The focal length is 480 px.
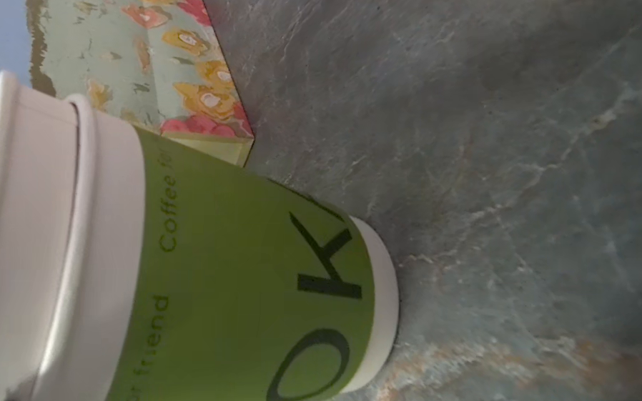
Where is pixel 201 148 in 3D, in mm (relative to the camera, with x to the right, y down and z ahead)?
(-69, -28, 267)

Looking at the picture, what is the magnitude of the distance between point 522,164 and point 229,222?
78 millimetres

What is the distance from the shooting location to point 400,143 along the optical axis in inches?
6.87

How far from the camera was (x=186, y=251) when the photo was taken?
113 millimetres

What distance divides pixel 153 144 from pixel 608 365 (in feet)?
0.371

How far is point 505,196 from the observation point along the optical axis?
5.48 inches

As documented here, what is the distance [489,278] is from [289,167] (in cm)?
12.2

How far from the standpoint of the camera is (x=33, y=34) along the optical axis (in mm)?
250

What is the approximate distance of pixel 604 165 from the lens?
0.118 m

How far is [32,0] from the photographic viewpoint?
27.4 centimetres

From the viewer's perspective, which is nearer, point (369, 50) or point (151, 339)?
point (151, 339)

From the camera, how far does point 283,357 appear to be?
13.5cm

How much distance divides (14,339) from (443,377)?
0.380 feet

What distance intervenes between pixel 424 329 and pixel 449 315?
11mm

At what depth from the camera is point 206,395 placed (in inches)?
4.88

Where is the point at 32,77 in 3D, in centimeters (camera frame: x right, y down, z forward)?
(-15.0, -6.0, 22.7)

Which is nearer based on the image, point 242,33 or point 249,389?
point 249,389

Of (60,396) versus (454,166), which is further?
(454,166)

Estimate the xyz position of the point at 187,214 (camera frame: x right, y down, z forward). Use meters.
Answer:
(-0.033, 0.003, 0.116)

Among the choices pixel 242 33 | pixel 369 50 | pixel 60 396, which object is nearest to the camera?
pixel 60 396

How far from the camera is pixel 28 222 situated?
91 millimetres

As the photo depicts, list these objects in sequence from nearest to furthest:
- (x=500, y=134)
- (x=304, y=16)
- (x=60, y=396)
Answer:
(x=60, y=396) → (x=500, y=134) → (x=304, y=16)
